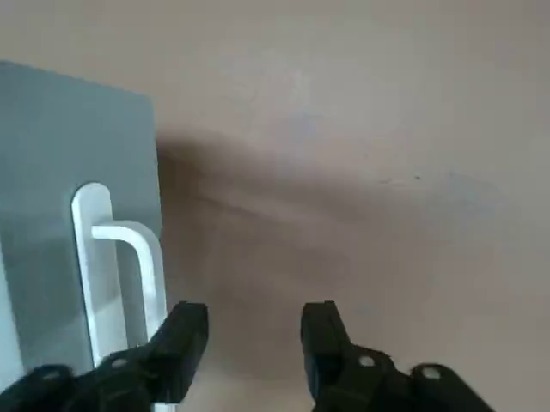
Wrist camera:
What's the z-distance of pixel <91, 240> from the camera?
167 millimeters
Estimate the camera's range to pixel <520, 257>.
414 millimeters
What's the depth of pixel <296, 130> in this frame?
400 millimeters
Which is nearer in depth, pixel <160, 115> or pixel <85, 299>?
Pixel <85, 299>
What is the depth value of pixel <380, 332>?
452 millimeters
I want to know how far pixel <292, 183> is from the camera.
415 millimeters
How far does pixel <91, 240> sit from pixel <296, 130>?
284 millimeters
